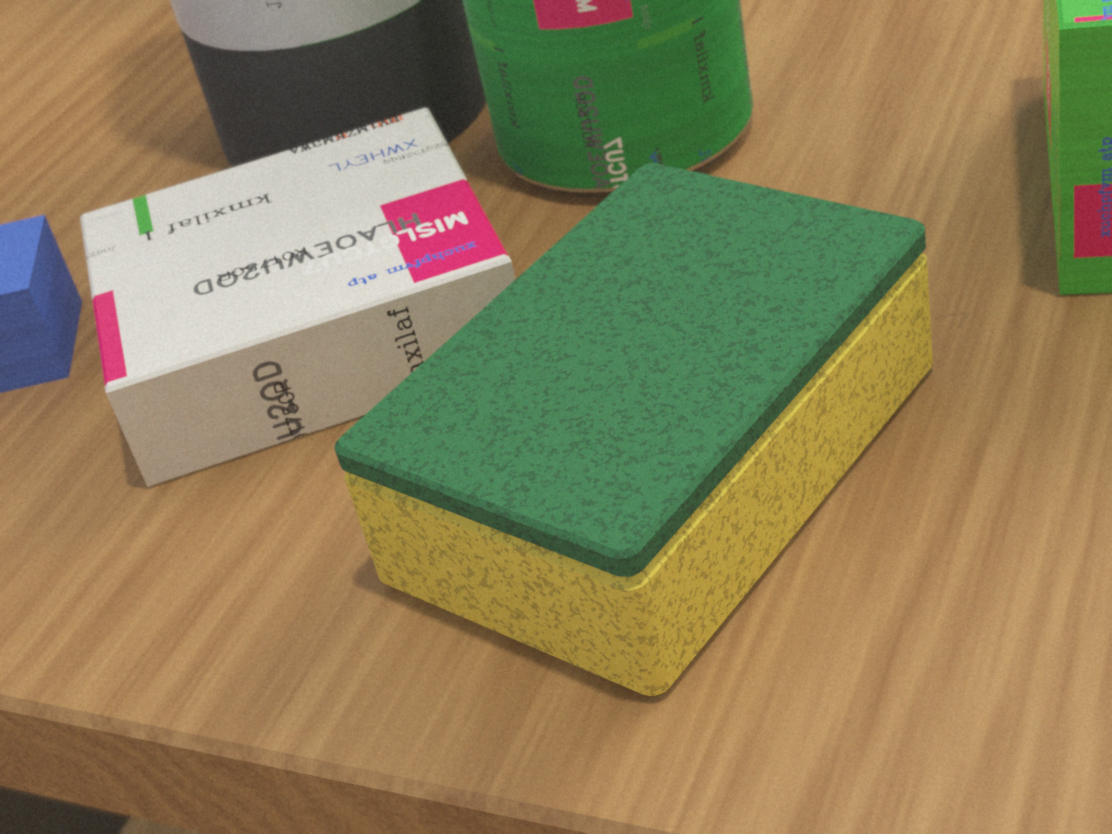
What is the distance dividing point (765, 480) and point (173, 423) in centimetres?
12.9

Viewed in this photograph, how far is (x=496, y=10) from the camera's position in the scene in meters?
0.391

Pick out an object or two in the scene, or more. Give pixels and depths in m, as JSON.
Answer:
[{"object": "box", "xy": [284, 291], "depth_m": 0.359}]

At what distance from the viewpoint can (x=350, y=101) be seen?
432 millimetres

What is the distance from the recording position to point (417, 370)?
1.031ft

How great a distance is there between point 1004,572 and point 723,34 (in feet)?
0.529

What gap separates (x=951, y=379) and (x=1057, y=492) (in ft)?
0.127

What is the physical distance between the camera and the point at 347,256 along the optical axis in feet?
1.198

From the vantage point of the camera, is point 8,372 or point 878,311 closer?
point 878,311

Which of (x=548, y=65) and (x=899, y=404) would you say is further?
(x=548, y=65)

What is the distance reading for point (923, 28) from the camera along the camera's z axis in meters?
0.453

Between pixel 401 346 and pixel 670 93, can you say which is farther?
pixel 670 93

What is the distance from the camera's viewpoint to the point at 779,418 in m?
0.296

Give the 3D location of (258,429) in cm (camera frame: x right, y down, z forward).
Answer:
(-6.3, 0.3, 35.9)

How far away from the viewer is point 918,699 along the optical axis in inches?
10.95

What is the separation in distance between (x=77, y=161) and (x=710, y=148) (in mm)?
188

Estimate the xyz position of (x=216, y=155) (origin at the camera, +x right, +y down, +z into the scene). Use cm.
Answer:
(-9.4, -7.2, 47.1)

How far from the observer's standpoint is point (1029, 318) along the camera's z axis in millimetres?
350
